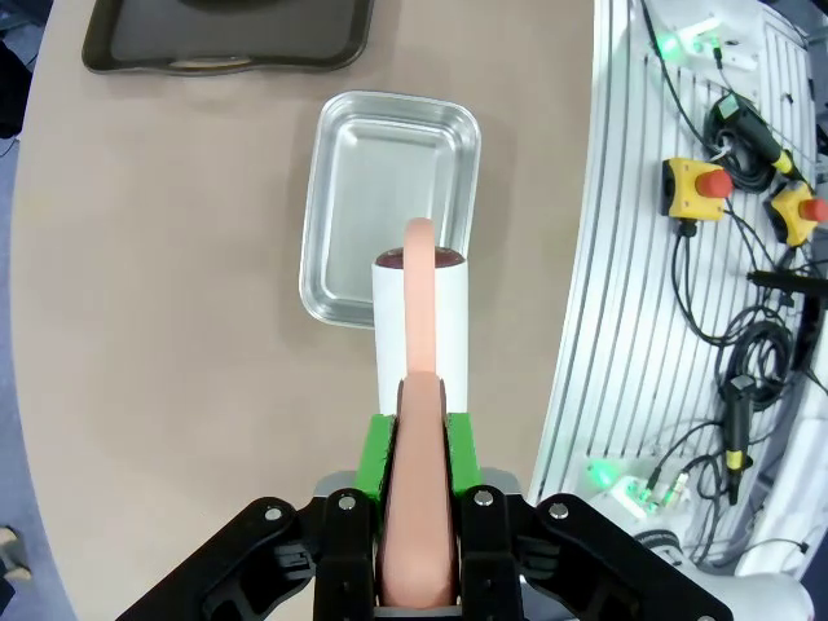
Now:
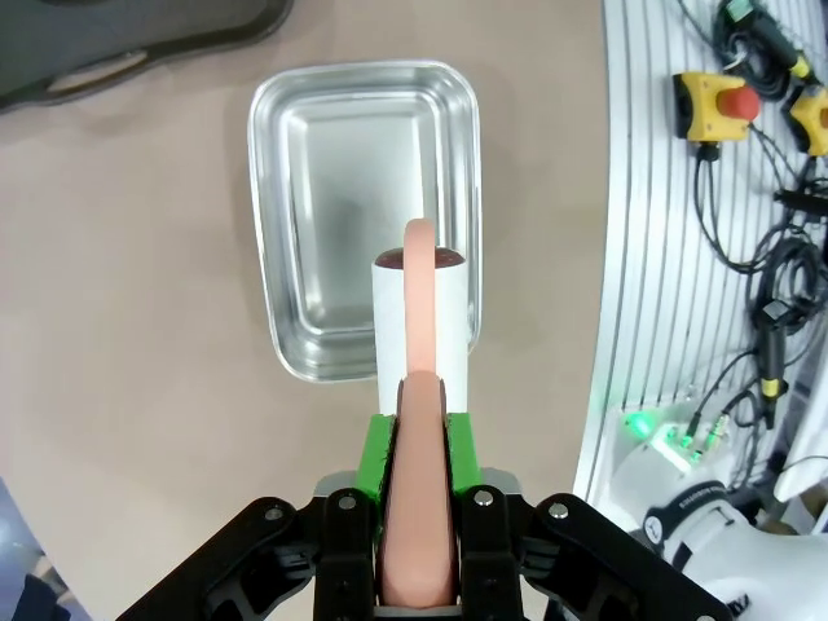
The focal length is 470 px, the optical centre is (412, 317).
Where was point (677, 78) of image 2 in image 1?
[666, 163]
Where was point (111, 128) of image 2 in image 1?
[208, 109]
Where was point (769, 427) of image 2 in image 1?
[732, 503]
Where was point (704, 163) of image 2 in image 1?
[683, 240]
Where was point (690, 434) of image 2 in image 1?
[649, 487]
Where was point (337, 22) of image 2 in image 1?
[392, 70]
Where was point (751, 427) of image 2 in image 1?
[712, 499]
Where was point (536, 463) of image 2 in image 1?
[495, 464]
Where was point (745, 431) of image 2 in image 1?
[707, 502]
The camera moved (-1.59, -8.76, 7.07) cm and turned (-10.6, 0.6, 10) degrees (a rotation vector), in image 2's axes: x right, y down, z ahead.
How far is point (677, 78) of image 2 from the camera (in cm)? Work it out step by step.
Same point in image 1: (666, 163)
Lens distortion: too large to triangulate
Depth by eye ≈ 43.3 cm
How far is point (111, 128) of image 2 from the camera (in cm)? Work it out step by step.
Same point in image 1: (208, 109)
Lens distortion: too large to triangulate
Depth by eye ≈ 26.0 cm
